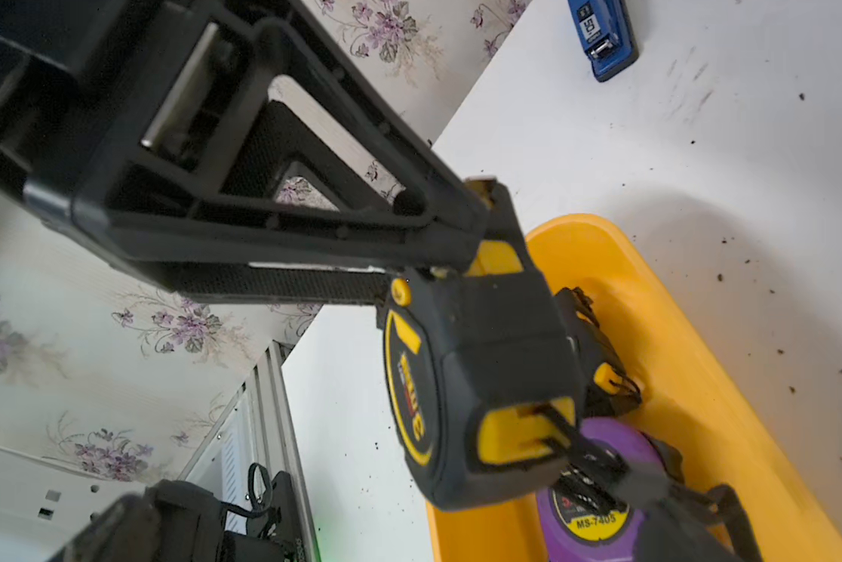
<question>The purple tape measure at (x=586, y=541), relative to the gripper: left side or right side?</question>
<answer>Right.</answer>
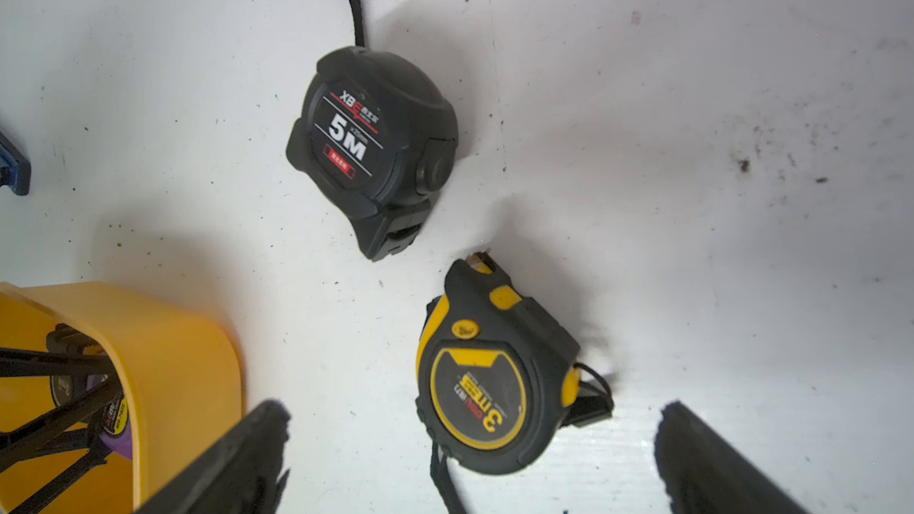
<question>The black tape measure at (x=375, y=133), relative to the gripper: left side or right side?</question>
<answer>Left.</answer>
